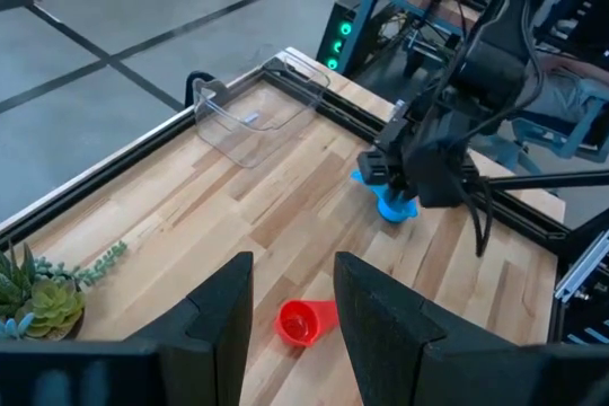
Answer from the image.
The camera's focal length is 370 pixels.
Pushing the plant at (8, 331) to the red cup moves it, in depth from the camera, farther
Left/right direction to push the plant to the red cup: right.
